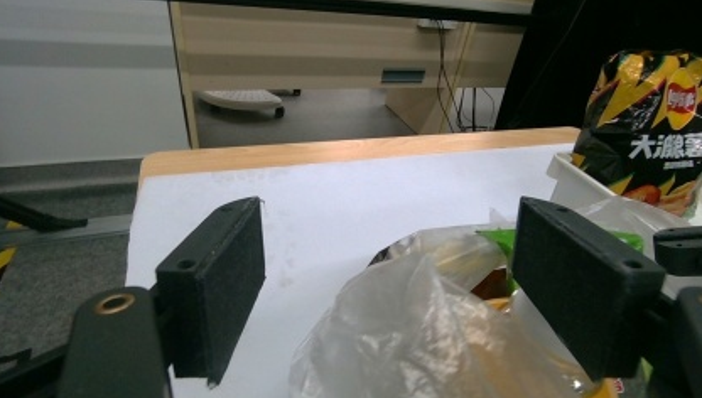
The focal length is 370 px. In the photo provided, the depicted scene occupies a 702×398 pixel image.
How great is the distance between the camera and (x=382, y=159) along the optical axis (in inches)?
19.49

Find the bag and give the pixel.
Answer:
(415,333)

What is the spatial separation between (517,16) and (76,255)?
168.1 cm

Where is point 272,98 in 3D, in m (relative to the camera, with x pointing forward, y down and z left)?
(1.870, -0.515, 0.402)

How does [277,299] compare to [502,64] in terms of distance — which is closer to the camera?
[277,299]

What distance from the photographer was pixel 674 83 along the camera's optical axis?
1.082 ft

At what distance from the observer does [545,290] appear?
0.09 metres

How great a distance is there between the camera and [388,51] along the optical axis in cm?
150.2

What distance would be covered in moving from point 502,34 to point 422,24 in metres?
0.42

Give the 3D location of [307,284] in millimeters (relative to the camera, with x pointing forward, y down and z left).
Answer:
(306, 71, 36)

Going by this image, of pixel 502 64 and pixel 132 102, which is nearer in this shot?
pixel 132 102

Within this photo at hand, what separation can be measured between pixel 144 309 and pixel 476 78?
6.181ft

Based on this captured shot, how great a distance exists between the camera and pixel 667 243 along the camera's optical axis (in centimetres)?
23.6

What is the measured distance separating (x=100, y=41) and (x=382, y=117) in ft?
4.51

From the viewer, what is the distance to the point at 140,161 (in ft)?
4.45

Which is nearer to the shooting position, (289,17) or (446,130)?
(289,17)

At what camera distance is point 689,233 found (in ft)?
0.78

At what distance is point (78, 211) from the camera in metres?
1.20
